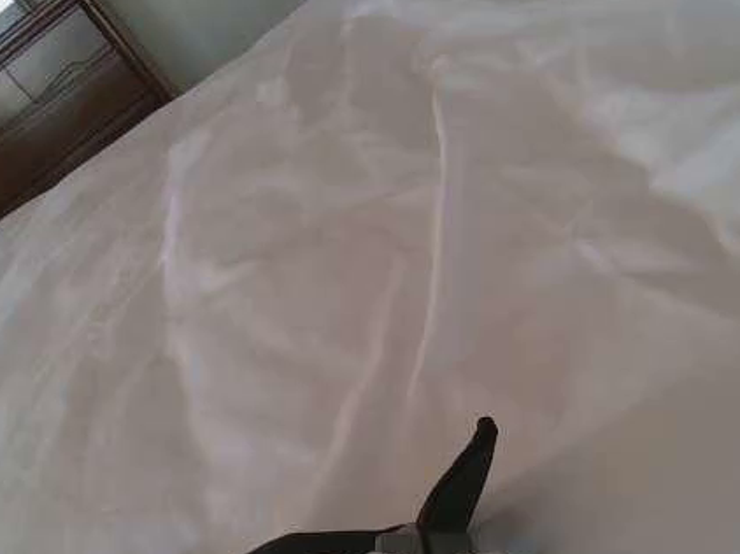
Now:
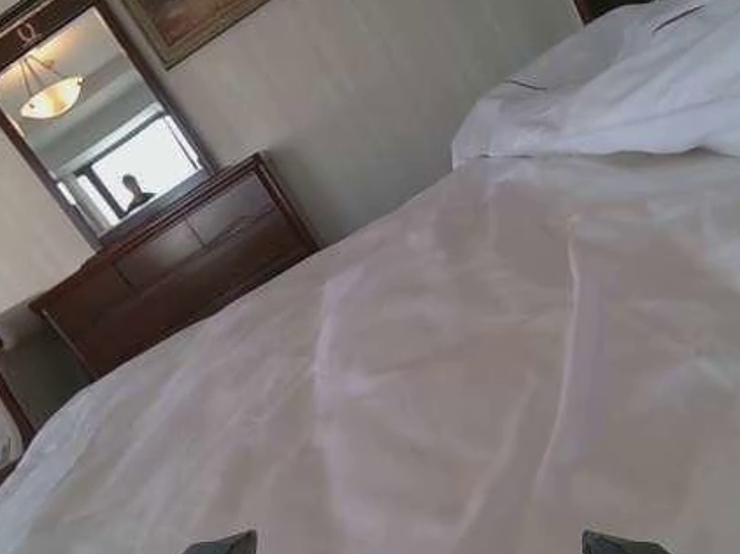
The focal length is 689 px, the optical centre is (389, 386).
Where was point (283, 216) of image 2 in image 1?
[122, 60]
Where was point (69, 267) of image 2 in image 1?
out of view
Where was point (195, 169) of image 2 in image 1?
[6, 1]
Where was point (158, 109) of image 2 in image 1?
out of view
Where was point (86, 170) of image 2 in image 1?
out of view
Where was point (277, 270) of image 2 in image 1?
[126, 125]
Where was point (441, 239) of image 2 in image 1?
[293, 92]
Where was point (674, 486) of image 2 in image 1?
[555, 397]
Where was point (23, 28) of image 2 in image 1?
out of view
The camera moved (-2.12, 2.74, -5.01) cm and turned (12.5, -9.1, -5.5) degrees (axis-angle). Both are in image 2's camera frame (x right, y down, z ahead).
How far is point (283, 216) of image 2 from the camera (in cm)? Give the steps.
Same point in image 1: (122, 60)
Lens distortion: small
With the camera's turn undone = (122, 60) rotated by (-12.5, 9.1, 5.5) degrees = (278, 223)
Shift in y = 223 - 216 = 7 px, too small to triangulate
Estimated depth ≈ 290.6 cm
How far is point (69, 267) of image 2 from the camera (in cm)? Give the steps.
Same point in image 1: out of view, so can't triangulate
Estimated depth ≈ 333.1 cm
